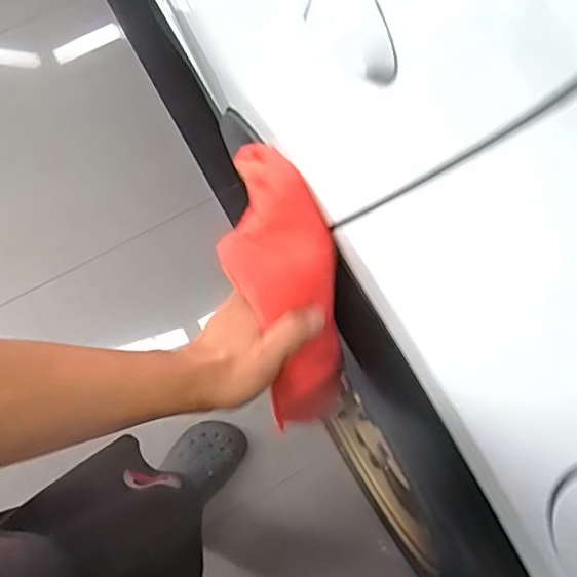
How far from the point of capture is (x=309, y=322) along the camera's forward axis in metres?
0.435

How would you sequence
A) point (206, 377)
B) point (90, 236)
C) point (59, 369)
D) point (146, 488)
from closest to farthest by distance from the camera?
point (59, 369) < point (206, 377) < point (146, 488) < point (90, 236)

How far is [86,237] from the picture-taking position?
1.936 m

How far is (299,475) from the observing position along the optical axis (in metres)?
1.196

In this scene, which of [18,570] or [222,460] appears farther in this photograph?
[222,460]

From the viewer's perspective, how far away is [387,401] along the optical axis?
35.98 inches

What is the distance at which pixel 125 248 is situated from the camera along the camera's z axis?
132.6 cm

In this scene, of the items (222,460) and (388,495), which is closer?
(388,495)

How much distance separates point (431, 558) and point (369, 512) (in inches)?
14.33

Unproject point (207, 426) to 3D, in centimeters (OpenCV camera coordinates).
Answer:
(-16.0, 27.5, 119.1)

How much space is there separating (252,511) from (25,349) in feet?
2.962

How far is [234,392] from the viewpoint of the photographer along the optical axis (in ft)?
1.404

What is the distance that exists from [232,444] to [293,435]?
121 millimetres

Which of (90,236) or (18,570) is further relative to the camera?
(90,236)

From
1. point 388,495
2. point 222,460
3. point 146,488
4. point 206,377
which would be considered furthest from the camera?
point 222,460

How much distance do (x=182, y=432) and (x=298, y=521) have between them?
28.8 cm

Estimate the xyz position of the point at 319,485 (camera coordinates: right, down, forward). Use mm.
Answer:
(62, 392, 1192)

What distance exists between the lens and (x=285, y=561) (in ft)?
3.812

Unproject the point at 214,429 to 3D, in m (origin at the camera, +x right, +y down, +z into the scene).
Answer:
(-0.148, 0.280, 1.185)

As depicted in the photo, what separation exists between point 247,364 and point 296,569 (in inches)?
34.70

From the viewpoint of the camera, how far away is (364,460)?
91.2 centimetres

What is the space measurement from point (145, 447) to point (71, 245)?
0.966m

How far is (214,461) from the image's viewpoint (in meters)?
1.157
